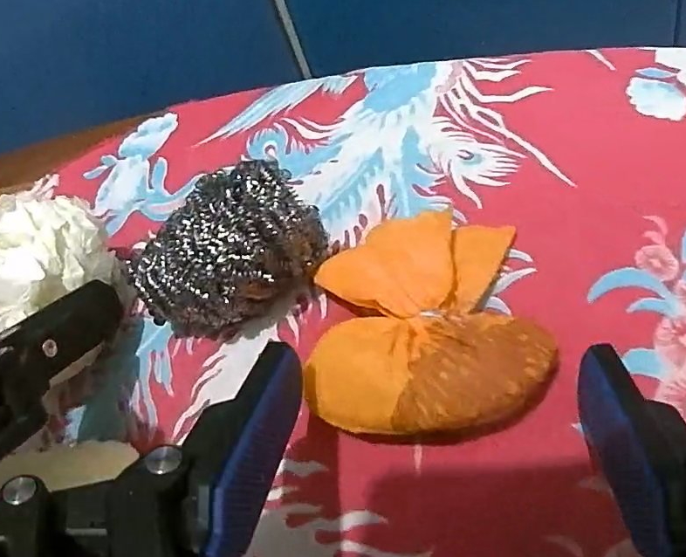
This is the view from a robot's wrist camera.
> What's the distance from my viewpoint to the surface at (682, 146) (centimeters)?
15.3
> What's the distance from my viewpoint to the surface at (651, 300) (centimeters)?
13.0
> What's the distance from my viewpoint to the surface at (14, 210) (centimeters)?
15.7
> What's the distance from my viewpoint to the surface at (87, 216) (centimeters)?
16.8
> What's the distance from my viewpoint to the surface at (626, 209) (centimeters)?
14.8
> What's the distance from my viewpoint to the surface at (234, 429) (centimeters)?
9.4
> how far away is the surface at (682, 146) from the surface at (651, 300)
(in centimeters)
6.5
